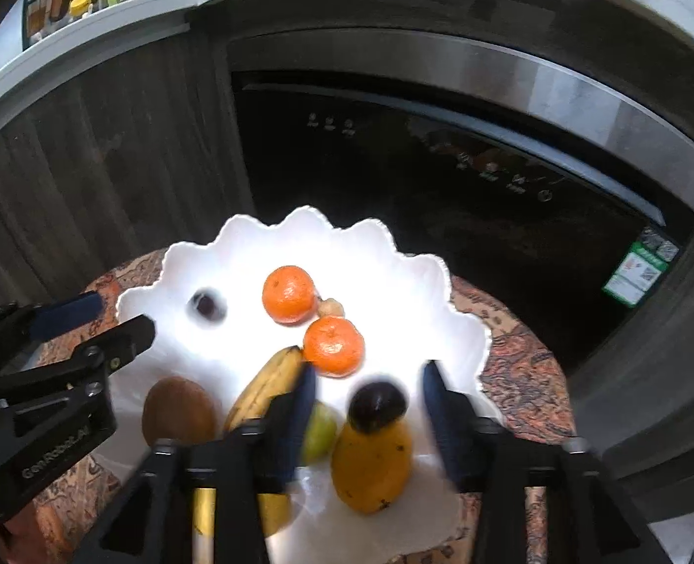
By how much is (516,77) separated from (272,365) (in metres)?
0.290

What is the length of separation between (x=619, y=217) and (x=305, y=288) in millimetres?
277

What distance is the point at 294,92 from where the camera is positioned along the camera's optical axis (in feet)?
1.057

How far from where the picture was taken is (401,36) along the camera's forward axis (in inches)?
8.00

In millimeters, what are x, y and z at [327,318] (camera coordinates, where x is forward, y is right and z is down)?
(222, -15, 26)

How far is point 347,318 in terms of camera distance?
0.250m

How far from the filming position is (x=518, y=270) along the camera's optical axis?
290 mm

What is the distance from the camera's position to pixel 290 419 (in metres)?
0.083

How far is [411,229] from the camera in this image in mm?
356

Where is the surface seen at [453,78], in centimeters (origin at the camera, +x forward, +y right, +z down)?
(20.6, 8.7, -17.6)

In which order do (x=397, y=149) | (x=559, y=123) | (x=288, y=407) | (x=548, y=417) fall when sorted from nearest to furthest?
(x=288, y=407) → (x=559, y=123) → (x=548, y=417) → (x=397, y=149)

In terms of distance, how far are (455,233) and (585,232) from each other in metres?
0.144

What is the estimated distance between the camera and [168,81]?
32.5 centimetres

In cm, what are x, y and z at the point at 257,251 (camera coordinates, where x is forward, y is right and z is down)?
(26.4, -8.0, -2.7)

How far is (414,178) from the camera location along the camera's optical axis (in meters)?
0.306

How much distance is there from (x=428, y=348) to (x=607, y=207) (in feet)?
0.650

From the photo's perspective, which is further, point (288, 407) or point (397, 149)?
point (397, 149)

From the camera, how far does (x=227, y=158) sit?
488 millimetres

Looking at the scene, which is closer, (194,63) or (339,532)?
(339,532)

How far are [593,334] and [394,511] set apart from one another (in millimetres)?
291

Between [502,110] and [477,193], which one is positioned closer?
[502,110]

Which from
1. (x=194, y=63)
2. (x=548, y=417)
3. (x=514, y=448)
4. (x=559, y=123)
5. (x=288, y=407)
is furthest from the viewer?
(x=194, y=63)

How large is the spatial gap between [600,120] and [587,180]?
2.19 inches
